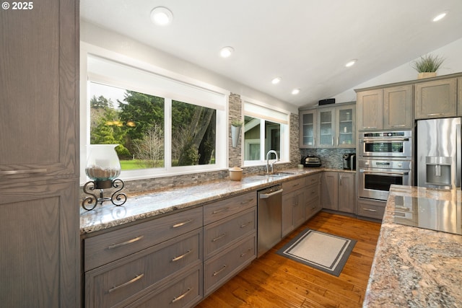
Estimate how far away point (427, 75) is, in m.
3.320
